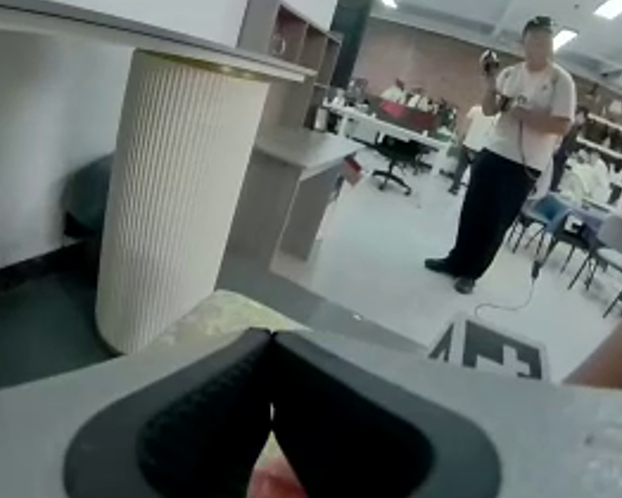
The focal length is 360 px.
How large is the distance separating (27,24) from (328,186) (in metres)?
1.82

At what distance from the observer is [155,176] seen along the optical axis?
2.036ft

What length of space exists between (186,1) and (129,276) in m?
0.83

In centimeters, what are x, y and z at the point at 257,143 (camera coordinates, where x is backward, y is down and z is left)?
(-137.1, -42.1, 21.3)

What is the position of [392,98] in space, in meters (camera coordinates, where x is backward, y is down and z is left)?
(-3.928, -1.743, -1.007)

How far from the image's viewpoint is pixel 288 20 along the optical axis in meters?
1.34

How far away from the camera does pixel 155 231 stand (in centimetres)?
67.8

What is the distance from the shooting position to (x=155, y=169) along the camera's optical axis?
613 millimetres

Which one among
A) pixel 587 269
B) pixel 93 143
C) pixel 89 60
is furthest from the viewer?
pixel 587 269

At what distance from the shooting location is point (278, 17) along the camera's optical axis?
1.29 metres

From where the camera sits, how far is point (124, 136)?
23.68 inches

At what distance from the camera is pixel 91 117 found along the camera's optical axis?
0.81 meters

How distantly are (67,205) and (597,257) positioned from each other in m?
4.17

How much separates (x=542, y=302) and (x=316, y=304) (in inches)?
91.20

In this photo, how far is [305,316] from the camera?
124.4 centimetres

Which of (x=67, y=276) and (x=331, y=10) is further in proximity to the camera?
(x=331, y=10)

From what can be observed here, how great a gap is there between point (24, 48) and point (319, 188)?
1.58 metres

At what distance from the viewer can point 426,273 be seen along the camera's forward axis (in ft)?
8.41

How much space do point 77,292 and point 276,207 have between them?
30.86 inches

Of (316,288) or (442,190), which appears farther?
(442,190)

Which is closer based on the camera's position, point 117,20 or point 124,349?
point 117,20

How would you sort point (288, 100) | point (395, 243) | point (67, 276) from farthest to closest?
point (395, 243) → point (288, 100) → point (67, 276)

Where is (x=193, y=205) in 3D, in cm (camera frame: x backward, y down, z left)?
(-67.7, -8.2, 23.2)
